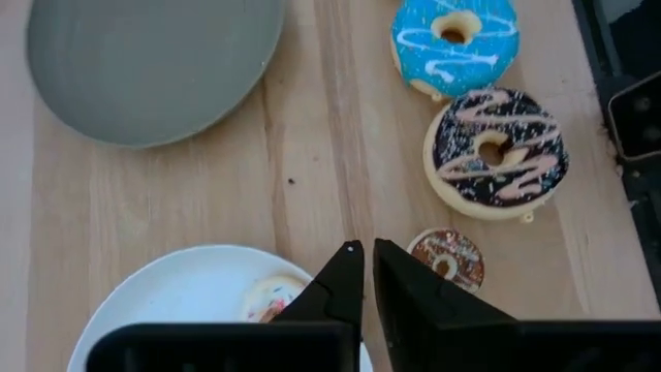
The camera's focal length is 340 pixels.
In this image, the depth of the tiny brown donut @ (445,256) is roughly 20.1 cm.
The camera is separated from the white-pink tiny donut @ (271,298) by 20.4 cm.
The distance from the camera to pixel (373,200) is 22.9 cm.
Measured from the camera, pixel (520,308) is 20.9 cm away.
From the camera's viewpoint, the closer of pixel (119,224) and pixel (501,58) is pixel (501,58).
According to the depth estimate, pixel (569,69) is 23.4 cm from the camera.
